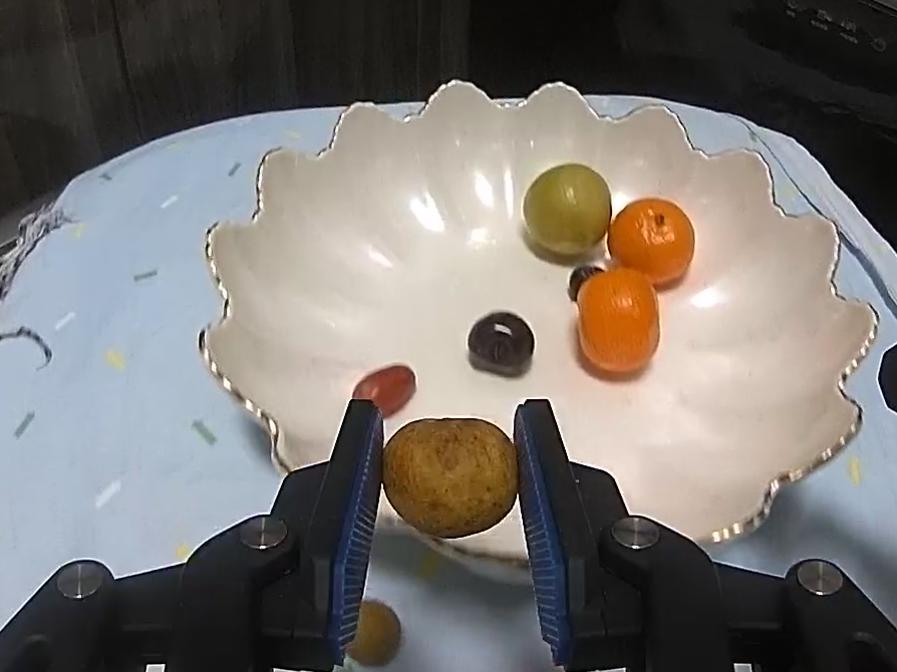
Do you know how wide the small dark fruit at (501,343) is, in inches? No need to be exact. 1
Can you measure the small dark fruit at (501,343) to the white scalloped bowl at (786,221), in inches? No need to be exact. 6
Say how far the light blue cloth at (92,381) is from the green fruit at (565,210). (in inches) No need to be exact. 10
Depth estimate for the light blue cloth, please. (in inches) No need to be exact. 10
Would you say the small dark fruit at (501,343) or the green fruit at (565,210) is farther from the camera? green fruit
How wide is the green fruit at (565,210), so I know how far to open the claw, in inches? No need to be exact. 2
